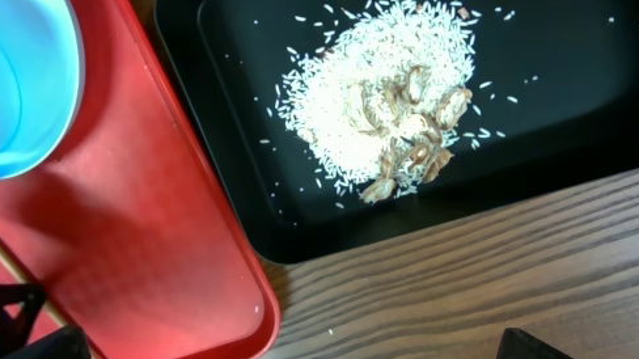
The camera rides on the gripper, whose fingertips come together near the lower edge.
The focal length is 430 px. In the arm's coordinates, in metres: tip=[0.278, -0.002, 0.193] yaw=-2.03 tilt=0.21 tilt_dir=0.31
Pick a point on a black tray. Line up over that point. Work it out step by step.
Black tray: at (612, 114)
Spot straight below the gripper: (337, 162)
Offset right in the image ~ 0.162 m
Offset up in the image ~ 0.035 m
Image right, in the arm's axes = (cos(yaw), sin(yaw)) = (cos(-2.03), sin(-2.03)) = (-0.443, -0.896)
Image up, in the arm's axes = (-sin(yaw), cos(yaw)) = (0.896, -0.443)
Move = offset right * image right + offset up * image up = 0.162 * (-0.443, -0.896) + 0.035 * (0.896, -0.443) = (-0.040, -0.161) m
New position = tip + move = (0.278, -0.002) + (-0.040, -0.161) = (0.238, -0.163) m
Distance to move = sqrt((-0.040)**2 + (-0.161)**2) = 0.166 m
Already lined up (within 0.02 m)? 0.166 >= 0.02, so no
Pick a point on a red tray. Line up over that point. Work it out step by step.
Red tray: at (114, 223)
Spot straight below the gripper: (337, 162)
Offset right in the image ~ -0.172 m
Offset up in the image ~ -0.056 m
Image right, in the arm's axes = (cos(yaw), sin(yaw)) = (cos(-2.03), sin(-2.03)) = (-0.443, -0.896)
Image up, in the arm's axes = (-sin(yaw), cos(yaw)) = (0.896, -0.443)
Move = offset right * image right + offset up * image up = -0.172 * (-0.443, -0.896) + (-0.056) * (0.896, -0.443) = (0.026, 0.179) m
New position = tip + move = (0.278, -0.002) + (0.026, 0.179) = (0.304, 0.177) m
Distance to move = sqrt(0.026**2 + 0.179**2) = 0.181 m
Already lined up (within 0.02 m)? 0.181 >= 0.02, so no
